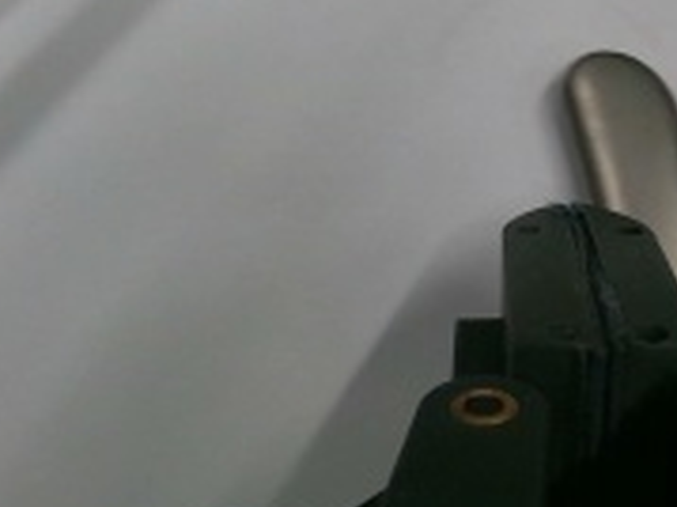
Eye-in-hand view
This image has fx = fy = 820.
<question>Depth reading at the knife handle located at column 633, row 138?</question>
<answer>11.6 centimetres</answer>
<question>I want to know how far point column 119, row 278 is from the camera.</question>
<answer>11.8 centimetres</answer>
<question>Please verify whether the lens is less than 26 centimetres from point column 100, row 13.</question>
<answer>yep</answer>
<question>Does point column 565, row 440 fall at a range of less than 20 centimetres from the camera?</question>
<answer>yep</answer>
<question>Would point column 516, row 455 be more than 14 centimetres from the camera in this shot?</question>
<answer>nope</answer>
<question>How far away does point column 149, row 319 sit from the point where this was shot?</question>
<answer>11.5 centimetres</answer>
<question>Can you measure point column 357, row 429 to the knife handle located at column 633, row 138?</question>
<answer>5.8 centimetres</answer>
